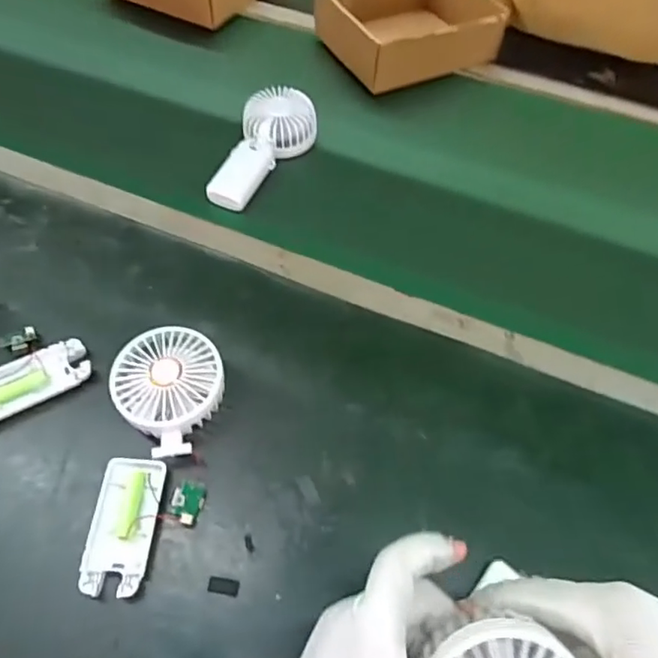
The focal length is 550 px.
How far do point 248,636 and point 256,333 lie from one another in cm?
24.1

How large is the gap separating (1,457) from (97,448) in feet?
0.25

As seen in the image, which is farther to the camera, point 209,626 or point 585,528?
point 585,528

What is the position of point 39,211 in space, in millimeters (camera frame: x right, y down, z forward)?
(-310, -126, 581)

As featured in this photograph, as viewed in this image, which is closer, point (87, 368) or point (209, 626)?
point (209, 626)

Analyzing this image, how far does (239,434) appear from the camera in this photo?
18.42 inches

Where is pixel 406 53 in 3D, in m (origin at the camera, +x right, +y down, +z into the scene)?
(0.097, -0.349, 0.687)

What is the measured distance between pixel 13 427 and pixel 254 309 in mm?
228

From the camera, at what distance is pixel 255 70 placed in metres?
0.79

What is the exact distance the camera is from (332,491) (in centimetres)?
44.5

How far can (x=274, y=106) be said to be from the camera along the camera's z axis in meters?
0.63

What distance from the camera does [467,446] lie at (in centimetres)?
46.4

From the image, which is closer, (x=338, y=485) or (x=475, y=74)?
(x=338, y=485)

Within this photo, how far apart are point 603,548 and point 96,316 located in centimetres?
47.2

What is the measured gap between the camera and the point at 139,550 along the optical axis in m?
0.41

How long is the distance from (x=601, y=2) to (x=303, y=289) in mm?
541

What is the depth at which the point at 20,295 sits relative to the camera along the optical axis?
0.53 metres

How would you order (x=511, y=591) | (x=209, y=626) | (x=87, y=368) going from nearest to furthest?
(x=511, y=591) < (x=209, y=626) < (x=87, y=368)

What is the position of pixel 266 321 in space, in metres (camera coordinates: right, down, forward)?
(-0.059, -0.008, 0.521)

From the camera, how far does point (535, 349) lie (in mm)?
519

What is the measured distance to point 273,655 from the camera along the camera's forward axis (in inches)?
15.34

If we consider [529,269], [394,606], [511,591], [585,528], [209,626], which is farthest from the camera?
[529,269]

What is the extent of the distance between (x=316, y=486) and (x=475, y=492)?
12.5 cm
